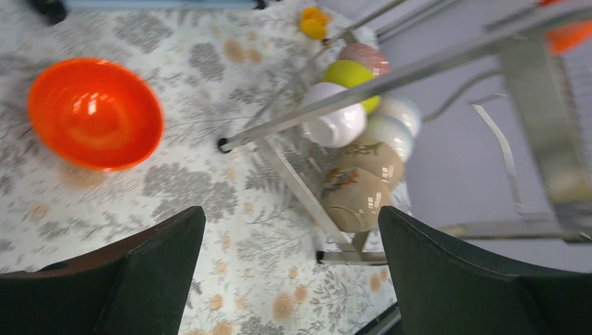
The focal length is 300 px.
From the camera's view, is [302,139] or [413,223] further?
[302,139]

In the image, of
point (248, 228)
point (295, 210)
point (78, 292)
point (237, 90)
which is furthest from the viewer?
point (295, 210)

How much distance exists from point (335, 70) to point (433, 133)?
1.459ft

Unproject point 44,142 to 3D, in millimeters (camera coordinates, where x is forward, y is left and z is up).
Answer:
(247, 211, 24)

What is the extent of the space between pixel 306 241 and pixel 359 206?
0.132 m

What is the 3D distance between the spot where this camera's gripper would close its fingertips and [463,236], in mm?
262

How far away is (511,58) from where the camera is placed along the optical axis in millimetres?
206

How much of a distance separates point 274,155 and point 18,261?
0.935ft

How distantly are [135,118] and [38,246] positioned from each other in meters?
0.151

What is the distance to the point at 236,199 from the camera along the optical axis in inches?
17.22

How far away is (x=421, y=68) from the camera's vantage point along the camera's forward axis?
226 millimetres

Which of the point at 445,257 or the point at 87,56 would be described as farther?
the point at 87,56

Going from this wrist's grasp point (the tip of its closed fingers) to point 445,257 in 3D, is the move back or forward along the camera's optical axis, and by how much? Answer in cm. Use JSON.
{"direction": "back", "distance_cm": 6.6}

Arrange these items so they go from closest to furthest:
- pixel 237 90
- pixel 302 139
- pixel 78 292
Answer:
1. pixel 78 292
2. pixel 237 90
3. pixel 302 139

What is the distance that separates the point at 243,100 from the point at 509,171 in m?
0.640

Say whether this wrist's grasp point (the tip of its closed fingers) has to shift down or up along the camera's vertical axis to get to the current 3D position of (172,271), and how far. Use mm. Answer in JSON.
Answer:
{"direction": "down", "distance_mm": 18}

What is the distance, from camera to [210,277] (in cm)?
38.8

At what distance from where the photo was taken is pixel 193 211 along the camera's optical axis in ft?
0.438

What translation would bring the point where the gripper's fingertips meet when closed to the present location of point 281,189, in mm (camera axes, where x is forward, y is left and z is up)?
(352, 24, -12)

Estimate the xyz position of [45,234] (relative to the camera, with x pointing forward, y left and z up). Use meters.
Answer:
(0.283, 0.240, -0.060)

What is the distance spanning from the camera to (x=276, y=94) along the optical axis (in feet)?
1.750

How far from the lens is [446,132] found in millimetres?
796

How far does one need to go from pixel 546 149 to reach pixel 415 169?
63.9cm

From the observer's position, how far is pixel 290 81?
1.857 ft

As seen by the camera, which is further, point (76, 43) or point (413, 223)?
point (76, 43)

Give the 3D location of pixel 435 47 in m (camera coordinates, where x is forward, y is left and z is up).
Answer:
(0.796, -0.369, 0.331)

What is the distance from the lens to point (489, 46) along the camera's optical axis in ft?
0.649
